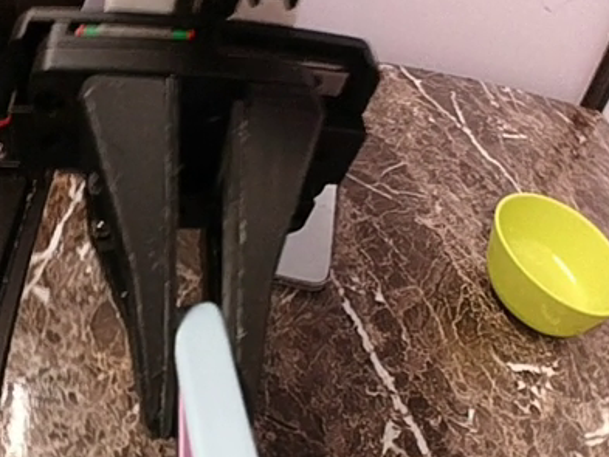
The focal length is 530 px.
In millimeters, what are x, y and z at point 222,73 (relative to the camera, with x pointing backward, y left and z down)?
(-122, 19, -37)

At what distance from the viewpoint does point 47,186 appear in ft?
1.118

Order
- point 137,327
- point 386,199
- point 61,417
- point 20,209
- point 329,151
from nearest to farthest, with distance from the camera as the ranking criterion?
point 137,327 < point 329,151 < point 61,417 < point 20,209 < point 386,199

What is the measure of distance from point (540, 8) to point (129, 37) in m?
0.707

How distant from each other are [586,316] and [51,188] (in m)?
0.364

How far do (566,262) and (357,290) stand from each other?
17.6 cm

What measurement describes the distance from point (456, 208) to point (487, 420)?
192 millimetres

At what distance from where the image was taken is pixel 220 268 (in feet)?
0.386

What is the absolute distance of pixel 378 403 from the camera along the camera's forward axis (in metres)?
0.278

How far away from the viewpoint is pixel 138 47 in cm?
11.9

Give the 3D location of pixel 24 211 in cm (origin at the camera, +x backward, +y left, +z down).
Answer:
(-32.4, 18.8, -1.4)

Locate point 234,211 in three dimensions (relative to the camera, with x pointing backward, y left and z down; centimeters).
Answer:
(-11.4, 1.5, -0.4)

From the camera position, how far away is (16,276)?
10.96 inches

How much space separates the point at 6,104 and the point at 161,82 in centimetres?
33.7

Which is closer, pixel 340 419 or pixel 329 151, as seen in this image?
pixel 329 151

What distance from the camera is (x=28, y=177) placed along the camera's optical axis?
34.2 centimetres

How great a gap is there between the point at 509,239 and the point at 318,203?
0.146m

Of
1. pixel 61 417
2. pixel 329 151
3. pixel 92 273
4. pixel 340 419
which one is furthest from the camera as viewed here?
pixel 92 273

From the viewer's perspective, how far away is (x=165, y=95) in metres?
0.115

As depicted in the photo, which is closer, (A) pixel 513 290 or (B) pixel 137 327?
(B) pixel 137 327

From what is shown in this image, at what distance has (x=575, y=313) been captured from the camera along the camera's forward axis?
0.299 m

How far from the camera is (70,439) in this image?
0.720ft

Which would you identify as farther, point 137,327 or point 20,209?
point 20,209
